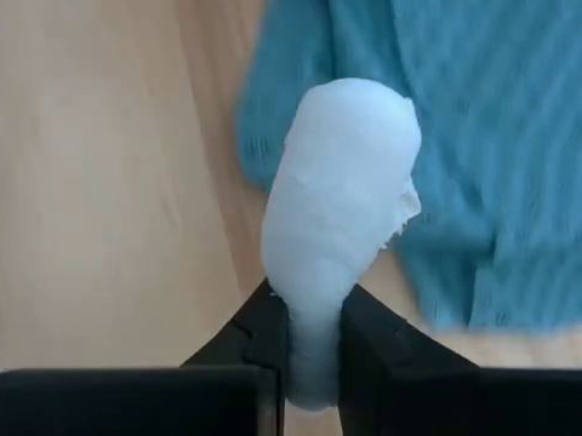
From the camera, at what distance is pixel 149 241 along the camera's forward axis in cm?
16.9

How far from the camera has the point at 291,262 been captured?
8.4 cm

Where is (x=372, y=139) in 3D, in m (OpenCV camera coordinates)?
(0.017, -0.016, 0.080)

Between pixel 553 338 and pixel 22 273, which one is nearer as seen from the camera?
pixel 22 273

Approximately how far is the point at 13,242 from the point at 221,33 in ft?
0.448

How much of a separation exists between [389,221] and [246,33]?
15.5cm

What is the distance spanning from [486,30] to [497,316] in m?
0.143

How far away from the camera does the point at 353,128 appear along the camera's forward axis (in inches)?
3.16

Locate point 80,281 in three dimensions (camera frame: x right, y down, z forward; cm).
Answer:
(-8.8, 2.7, 15.9)

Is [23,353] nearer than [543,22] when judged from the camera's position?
Yes

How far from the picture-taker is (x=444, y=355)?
63 millimetres

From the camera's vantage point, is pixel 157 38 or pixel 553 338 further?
pixel 553 338

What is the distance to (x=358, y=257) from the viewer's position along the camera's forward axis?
0.084 m

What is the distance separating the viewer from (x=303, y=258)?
0.083 metres

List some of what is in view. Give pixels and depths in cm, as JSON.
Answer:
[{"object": "white roll", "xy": [336, 230], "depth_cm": 8.2}]

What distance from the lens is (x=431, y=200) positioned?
0.520 ft

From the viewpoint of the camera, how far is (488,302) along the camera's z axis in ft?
0.648

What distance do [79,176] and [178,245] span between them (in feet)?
0.172
